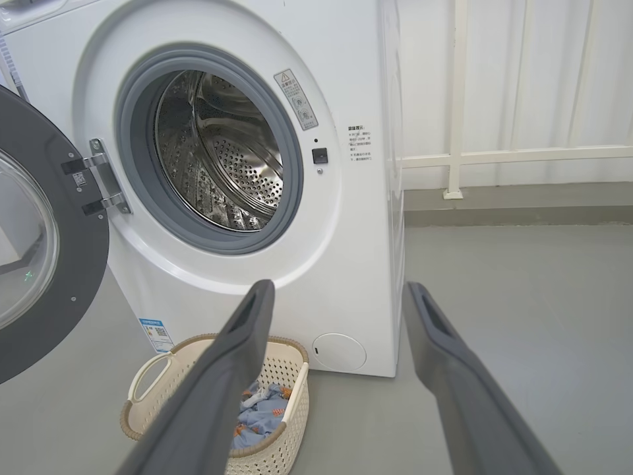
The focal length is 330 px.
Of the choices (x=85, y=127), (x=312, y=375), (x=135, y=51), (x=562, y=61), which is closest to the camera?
(x=135, y=51)

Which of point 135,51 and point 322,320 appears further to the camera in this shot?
point 322,320

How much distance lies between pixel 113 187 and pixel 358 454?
610mm

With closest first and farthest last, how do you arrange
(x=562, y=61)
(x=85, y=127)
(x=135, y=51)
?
(x=135, y=51) → (x=85, y=127) → (x=562, y=61)

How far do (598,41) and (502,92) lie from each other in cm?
28.5

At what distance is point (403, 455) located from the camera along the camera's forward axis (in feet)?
1.67

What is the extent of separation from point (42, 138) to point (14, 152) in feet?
0.14

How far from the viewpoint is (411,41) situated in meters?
1.07

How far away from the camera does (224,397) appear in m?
0.07

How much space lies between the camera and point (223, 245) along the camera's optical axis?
1.959 feet

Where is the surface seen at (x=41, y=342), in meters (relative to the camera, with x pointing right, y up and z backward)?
(-0.433, -0.164, -0.513)

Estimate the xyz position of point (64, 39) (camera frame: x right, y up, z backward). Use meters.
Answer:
(-0.369, 0.291, -0.472)

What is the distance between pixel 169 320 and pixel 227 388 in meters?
0.73

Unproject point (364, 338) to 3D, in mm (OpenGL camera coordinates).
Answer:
(85, -181, -582)

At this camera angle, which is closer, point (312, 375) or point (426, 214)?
point (312, 375)

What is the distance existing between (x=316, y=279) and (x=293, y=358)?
163 millimetres

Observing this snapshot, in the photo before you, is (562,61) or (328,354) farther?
(562,61)

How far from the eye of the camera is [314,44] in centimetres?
38.4

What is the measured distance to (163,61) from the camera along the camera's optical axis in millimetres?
464

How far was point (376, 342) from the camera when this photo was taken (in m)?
0.58

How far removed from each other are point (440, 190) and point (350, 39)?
99.2 cm

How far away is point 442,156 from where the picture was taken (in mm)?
1157

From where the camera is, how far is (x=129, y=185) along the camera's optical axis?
0.58 m
